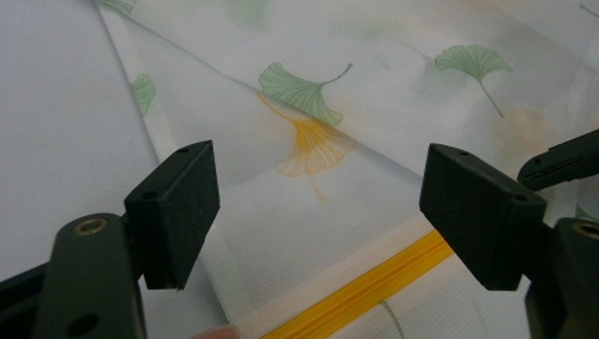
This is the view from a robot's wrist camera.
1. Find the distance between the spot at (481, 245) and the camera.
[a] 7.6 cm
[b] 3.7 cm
[a] 7.6 cm
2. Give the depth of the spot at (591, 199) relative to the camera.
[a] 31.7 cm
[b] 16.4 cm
[b] 16.4 cm
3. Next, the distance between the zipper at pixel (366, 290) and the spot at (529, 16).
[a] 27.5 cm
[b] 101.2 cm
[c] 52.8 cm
[a] 27.5 cm
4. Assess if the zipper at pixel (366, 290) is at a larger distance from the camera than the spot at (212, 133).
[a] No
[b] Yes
[a] No
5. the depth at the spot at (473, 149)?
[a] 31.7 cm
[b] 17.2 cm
[b] 17.2 cm
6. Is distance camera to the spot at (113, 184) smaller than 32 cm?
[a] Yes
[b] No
[a] Yes
